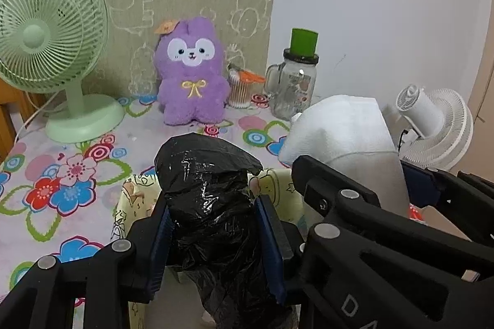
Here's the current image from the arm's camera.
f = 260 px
Quick one: tapping the purple plush toy to move it farther from the green desk fan. right or left side, as seen in the image?
[A] left [B] right
A
If a laser pointer held at the purple plush toy put its dot on the green desk fan, in which direction across the image was it shining, right or left?
[A] right [B] left
B
A gripper starting at the camera moves straight at a fixed speed. Which of the green desk fan or the purple plush toy takes less time to reach?
[A] the green desk fan [B] the purple plush toy
A
Which of the purple plush toy or the green desk fan could a straight wire from the camera reach using the shorter length?
[A] the purple plush toy [B] the green desk fan
B
